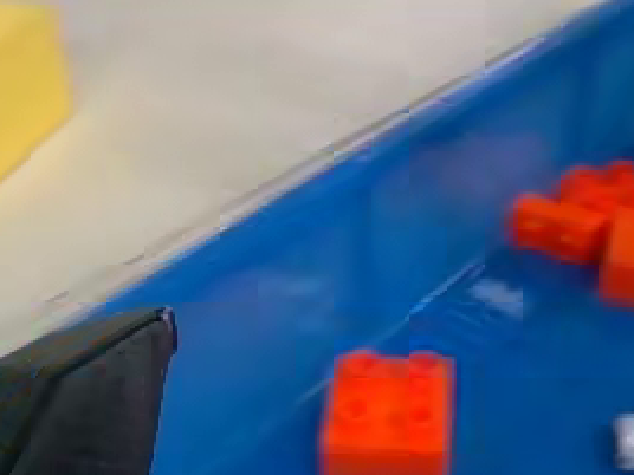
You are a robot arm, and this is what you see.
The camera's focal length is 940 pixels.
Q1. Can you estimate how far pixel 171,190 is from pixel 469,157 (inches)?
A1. About 5 inches

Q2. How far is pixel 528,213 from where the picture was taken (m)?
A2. About 0.30 meters

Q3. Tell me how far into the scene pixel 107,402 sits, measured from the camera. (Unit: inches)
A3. About 3 inches

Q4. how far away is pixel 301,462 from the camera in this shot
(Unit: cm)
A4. About 24 centimeters

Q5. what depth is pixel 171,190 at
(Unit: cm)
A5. About 36 centimeters

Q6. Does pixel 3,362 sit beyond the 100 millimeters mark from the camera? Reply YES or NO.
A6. NO

